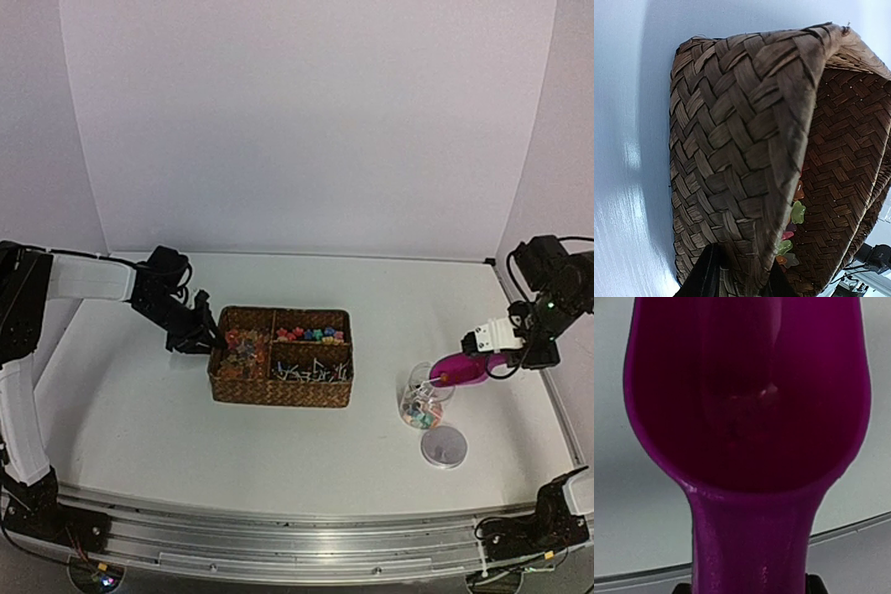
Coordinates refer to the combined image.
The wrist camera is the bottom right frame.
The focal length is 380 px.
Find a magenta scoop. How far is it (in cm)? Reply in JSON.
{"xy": [747, 352], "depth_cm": 11.3}
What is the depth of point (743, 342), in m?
0.113
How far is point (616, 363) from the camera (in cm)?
22.5
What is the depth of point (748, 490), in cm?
6.8
